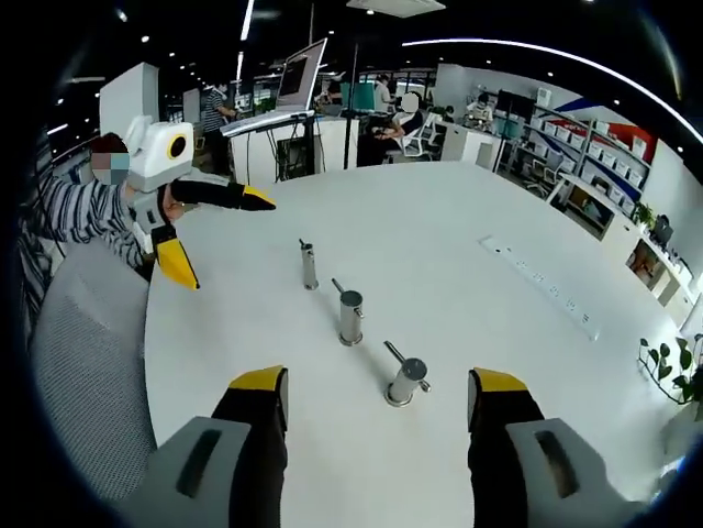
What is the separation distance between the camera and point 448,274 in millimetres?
332

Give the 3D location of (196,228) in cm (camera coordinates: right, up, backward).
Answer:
(-35.1, 8.5, -38.3)

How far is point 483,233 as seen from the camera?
43.4 centimetres

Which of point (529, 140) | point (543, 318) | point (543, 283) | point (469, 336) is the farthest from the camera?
point (529, 140)

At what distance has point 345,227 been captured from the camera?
0.405 m

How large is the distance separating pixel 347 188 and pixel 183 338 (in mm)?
465

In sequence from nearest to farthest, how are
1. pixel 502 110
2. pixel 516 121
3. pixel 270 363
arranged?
1. pixel 270 363
2. pixel 502 110
3. pixel 516 121

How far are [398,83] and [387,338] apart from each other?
5.907m

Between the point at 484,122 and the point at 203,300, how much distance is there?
4.890 metres

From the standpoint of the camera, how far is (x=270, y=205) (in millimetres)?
261

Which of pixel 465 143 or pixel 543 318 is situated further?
pixel 465 143

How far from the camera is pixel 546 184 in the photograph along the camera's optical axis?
3.235m

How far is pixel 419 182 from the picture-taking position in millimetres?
617

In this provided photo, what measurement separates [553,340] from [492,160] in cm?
394.0

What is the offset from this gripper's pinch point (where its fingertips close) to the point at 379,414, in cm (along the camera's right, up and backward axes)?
(0.8, -6.9, -5.7)

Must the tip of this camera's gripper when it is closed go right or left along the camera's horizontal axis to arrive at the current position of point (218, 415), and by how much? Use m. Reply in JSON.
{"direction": "left", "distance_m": 0.057}

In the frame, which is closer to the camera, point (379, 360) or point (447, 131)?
point (379, 360)

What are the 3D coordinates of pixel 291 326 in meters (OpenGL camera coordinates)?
(-0.083, -0.064, -0.247)

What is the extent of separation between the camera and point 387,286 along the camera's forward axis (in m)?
0.305

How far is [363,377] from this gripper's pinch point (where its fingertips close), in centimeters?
9.4

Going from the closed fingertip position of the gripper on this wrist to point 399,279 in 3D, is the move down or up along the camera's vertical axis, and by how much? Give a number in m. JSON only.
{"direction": "up", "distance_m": 0.047}

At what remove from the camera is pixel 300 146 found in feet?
7.604

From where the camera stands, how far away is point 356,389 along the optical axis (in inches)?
7.84

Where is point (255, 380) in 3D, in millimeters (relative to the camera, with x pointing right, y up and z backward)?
(-48, -48, -85)

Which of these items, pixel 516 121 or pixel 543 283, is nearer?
pixel 543 283

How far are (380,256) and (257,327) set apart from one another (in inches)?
7.92

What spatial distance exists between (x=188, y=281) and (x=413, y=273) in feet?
0.906
